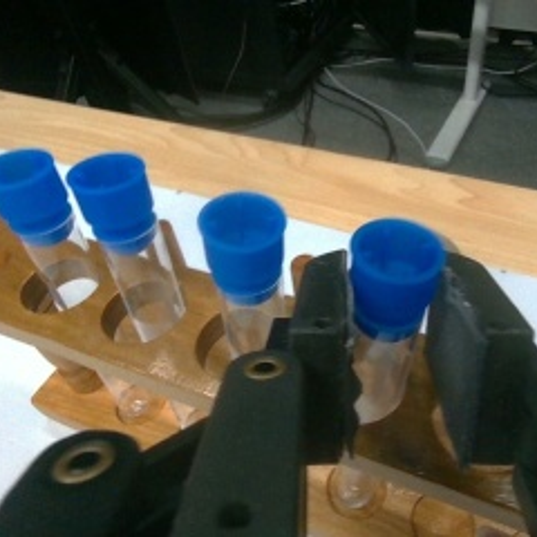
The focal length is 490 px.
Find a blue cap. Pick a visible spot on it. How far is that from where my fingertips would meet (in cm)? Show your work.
Where the fingertips would meet: at (379, 296), depth ~ 11.2 cm
Blue cap: at (397, 249), depth ~ 7.6 cm
Forward = object depth - fingertip depth = 7.6 - 11.2 = -3.6 cm
Right of the fingertips ~ 0.0 cm
Down from the fingertips ~ -0.9 cm
Straight-line distance = sqrt(forward**2 + right**2 + down**2) = sqrt((-3.6)**2 + 0.0**2 + (-0.9)**2) = 3.7 cm
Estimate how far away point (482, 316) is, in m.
0.074
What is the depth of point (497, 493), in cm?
8.1
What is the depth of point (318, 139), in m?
1.503
